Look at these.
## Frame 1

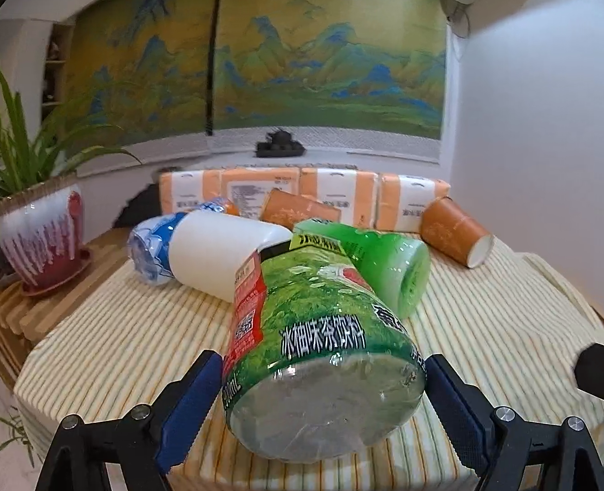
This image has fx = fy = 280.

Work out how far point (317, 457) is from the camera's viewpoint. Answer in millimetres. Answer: From the viewpoint of this photo, point (317, 457) is 94 mm away.
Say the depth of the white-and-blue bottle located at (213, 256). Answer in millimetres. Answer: The white-and-blue bottle located at (213, 256) sits 207 mm from the camera.
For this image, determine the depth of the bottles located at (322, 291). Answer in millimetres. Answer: Along the camera's viewing axis, the bottles located at (322, 291) are 104 mm out.
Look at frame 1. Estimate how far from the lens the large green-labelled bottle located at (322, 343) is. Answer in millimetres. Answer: The camera is separated from the large green-labelled bottle located at (322, 343) by 80 mm.
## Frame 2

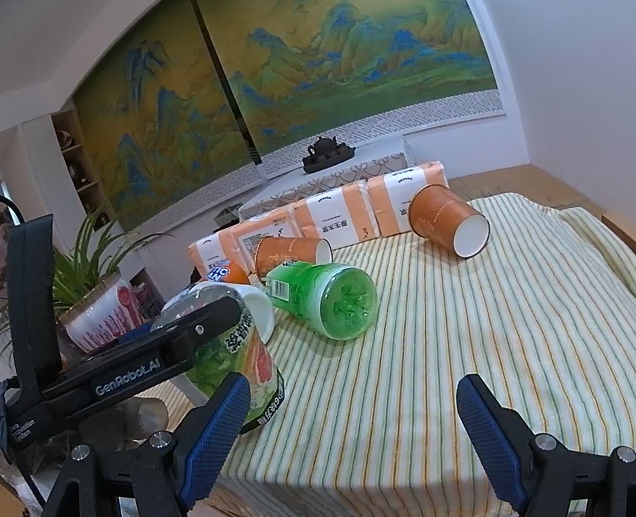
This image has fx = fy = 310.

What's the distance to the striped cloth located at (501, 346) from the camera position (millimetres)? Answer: The striped cloth located at (501, 346) lies at roughly 193 mm from the camera.
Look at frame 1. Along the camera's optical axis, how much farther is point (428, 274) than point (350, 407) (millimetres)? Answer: Relative to point (350, 407), point (428, 274) is further back by 141 mm.
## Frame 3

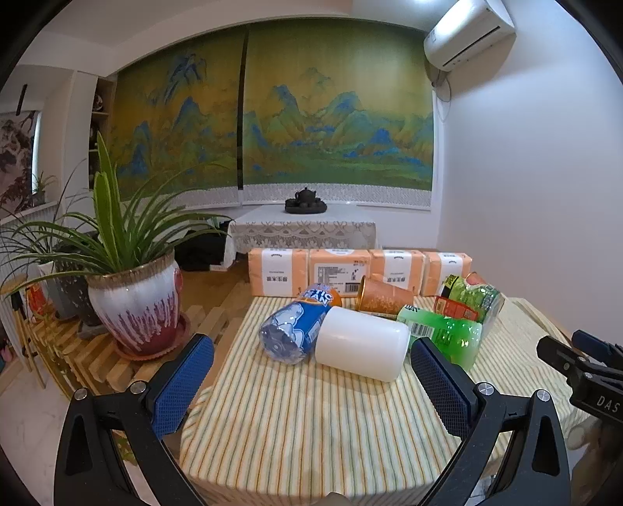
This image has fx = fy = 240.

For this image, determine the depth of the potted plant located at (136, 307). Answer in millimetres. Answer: The distance from the camera to the potted plant located at (136, 307) is 241 mm.
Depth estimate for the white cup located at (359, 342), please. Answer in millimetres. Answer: The range from the camera to the white cup located at (359, 342) is 242 mm.
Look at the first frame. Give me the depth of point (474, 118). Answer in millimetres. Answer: The range from the camera to point (474, 118) is 1259 mm.
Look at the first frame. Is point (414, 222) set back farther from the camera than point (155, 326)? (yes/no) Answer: Yes
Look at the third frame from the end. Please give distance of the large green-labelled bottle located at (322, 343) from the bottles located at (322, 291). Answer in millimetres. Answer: Measured in 3D, the distance from the large green-labelled bottle located at (322, 343) to the bottles located at (322, 291) is 27 mm.
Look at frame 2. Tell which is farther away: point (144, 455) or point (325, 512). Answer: Of point (144, 455) and point (325, 512), the more distant from the viewpoint is point (325, 512).
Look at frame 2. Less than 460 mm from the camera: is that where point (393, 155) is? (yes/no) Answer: No
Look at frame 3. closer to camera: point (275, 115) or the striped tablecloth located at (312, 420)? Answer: Of point (275, 115) and the striped tablecloth located at (312, 420), nearest the camera position is the striped tablecloth located at (312, 420).
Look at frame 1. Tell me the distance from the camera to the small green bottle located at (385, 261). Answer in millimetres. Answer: The small green bottle located at (385, 261) lies at roughly 196 mm from the camera.
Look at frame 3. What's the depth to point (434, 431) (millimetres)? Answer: The camera depth at point (434, 431) is 179 mm.
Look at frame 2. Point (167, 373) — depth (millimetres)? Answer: Measured from the camera, point (167, 373) is 125 mm away.
